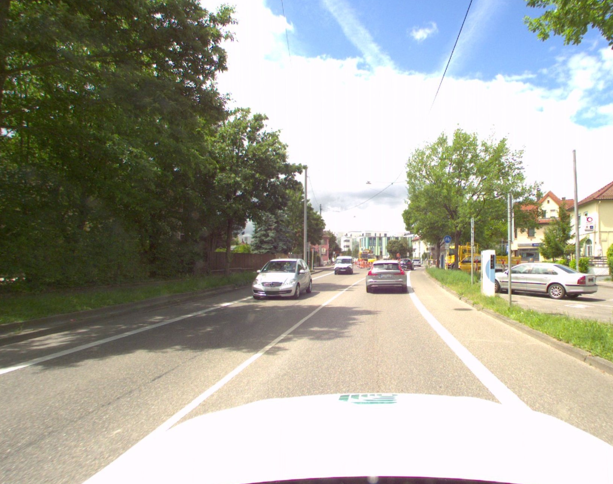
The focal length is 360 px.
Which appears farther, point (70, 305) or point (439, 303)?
point (439, 303)

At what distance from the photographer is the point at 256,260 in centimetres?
3322

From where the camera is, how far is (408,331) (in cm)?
721

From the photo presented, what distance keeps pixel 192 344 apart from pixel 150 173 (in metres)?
6.49

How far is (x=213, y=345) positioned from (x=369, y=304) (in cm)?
629

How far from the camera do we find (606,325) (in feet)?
20.0

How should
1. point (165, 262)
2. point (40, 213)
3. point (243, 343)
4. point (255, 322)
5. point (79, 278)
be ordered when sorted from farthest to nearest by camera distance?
point (165, 262) > point (79, 278) > point (40, 213) > point (255, 322) > point (243, 343)

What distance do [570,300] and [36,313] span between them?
53.2 ft

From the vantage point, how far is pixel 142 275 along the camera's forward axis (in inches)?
783

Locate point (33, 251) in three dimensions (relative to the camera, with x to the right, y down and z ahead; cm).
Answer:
(-962, 39, 1483)

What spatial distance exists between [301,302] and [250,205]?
25.4 ft

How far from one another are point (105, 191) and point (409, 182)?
2030cm

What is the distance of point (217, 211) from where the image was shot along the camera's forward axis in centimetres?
2277

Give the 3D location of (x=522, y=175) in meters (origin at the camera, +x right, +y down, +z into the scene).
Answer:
(13.35, -4.03, 20.69)

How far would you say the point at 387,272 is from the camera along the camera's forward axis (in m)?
15.1

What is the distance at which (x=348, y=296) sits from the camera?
1461 centimetres

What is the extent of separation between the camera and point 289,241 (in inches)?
1817

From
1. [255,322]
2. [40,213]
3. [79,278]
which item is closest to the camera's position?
[255,322]

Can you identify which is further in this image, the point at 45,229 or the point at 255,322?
the point at 45,229

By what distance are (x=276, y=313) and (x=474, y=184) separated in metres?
19.1

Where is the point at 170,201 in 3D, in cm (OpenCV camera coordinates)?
(-716, -211, 2131)

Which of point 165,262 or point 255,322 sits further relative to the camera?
point 165,262

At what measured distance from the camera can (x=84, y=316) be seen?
1000cm
